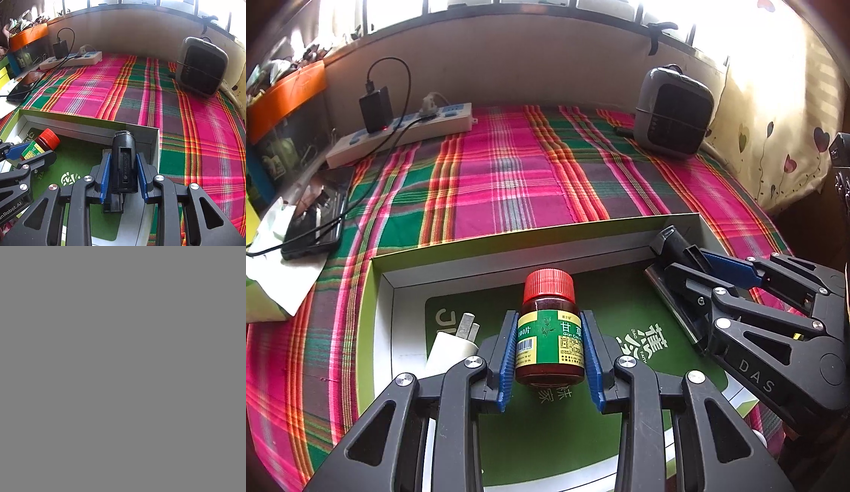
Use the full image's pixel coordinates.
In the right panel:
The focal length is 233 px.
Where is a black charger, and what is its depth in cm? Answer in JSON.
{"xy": [376, 108], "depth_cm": 21.7}
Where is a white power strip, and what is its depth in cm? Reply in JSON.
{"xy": [411, 133], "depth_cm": 25.2}
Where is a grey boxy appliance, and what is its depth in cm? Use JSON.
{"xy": [673, 110], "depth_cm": 23.6}
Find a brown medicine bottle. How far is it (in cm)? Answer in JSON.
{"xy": [550, 341], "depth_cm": 9.3}
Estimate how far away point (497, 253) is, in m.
0.134
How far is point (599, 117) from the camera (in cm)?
36.0
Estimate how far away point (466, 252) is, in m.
0.127
